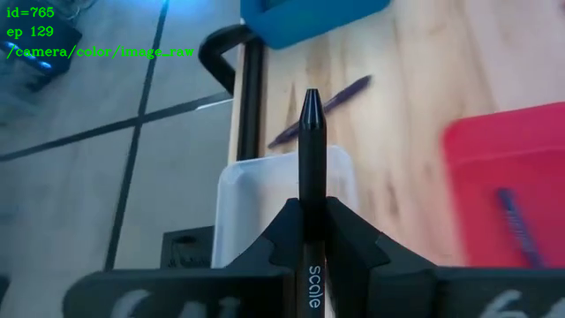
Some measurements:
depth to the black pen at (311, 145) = 97 millimetres
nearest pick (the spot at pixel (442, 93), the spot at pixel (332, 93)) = the spot at pixel (442, 93)
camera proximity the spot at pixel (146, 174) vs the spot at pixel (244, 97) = the spot at pixel (244, 97)
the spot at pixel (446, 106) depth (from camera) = 280 millimetres
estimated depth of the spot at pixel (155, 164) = 1665 millimetres
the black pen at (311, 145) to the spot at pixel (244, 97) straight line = 291 millimetres
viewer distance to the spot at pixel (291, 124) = 347 millimetres
